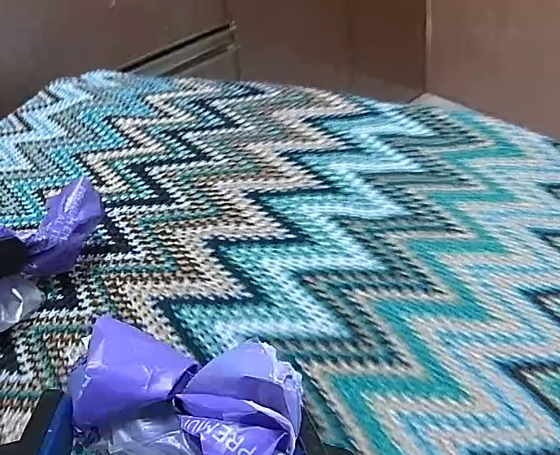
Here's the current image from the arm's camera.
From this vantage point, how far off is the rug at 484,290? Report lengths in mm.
Approx. 220mm.
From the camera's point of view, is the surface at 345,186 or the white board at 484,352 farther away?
No white board visible.
